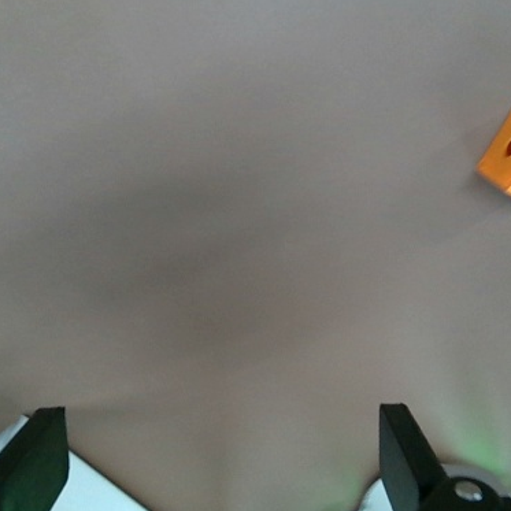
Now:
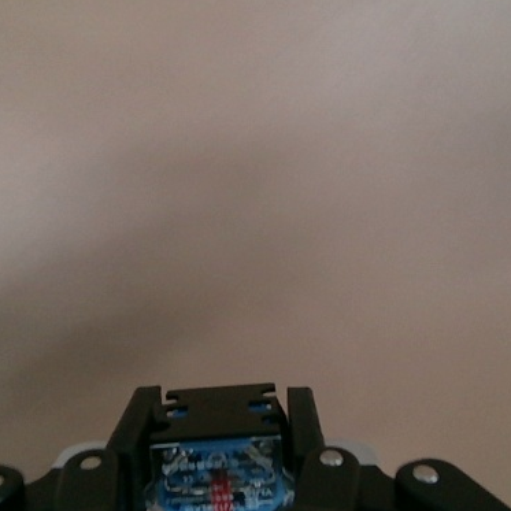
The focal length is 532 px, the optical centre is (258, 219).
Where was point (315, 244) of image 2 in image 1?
[13, 125]
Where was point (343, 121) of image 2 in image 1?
[14, 26]
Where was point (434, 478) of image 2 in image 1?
on the gripper
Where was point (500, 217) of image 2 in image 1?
[150, 100]
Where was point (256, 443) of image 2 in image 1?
moved
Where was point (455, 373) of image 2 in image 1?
[139, 223]
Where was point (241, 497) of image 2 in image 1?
moved
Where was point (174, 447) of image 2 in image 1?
moved
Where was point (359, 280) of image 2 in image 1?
[52, 152]
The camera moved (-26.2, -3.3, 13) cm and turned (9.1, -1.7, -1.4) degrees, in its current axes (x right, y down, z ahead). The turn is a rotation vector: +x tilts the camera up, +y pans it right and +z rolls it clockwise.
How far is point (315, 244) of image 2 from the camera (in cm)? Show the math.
Same point in image 1: (13, 125)
Lens distortion: small
With the camera's turn undone = (13, 125) rotated by (-9.1, 1.7, 1.4) degrees = (37, 206)
Shift in x = 37 - 315 = -278 px
Pixels from centre = 37 - 258 = -221 px
Depth = (focal length · move right - pixels from centre · move ahead) / shift = (532 · (-26.2) - (-221) · 13) / (-278) = (-13938.4 - (-2873)) / (-278) = -11065.4 / (-278) = 39.8 cm
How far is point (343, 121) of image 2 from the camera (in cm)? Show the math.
Same point in image 1: (14, 26)
Lens distortion: small
With the camera's turn undone = (14, 26) rotated by (-9.1, 1.7, 1.4) degrees = (46, 114)
Shift in x = 46 - 343 = -297 px
Pixels from centre = 46 - 258 = -212 px
Depth = (focal length · move right - pixels from centre · move ahead) / shift = (532 · (-26.2) - (-212) · 13) / (-297) = (-13938.4 - (-2756)) / (-297) = -11182.4 / (-297) = 37.7 cm
